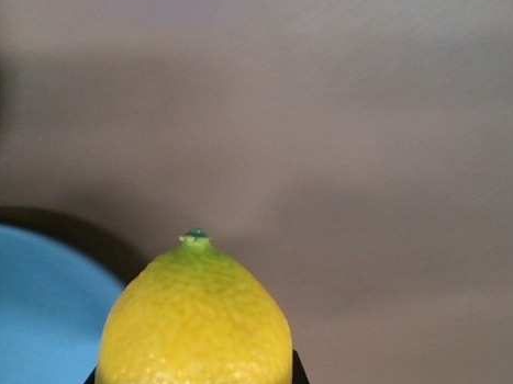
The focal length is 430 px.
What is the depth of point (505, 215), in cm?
23.8
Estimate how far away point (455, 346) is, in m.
0.272
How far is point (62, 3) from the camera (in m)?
0.191
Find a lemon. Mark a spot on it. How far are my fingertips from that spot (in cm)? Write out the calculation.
Where the fingertips would meet: at (201, 367), depth ≈ 16.4 cm
Lemon: at (193, 377), depth ≈ 10.1 cm
Forward = object depth - fingertip depth = 10.1 - 16.4 = -6.3 cm
Right of the fingertips ≈ 0.2 cm
Down from the fingertips ≈ -2.0 cm
Straight-line distance = √(forward² + right² + down²) = √((-6.3)² + 0.2² + (-2.0)²) = 6.6 cm
